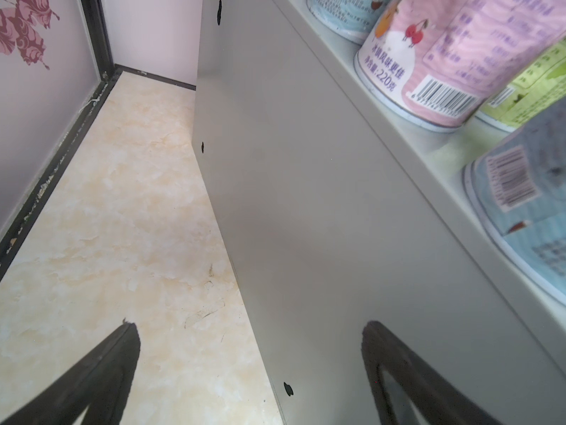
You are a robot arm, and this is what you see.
Q1. Need to align with the barcoded can located at (x=441, y=54): what's my horizontal and vertical correction?
A1. Right: 87 millimetres; up: 95 millimetres

Q2. Along the approach direction, how far is the barcoded can located at (x=441, y=54) past the fingertips?
A2. Approximately 59 millimetres

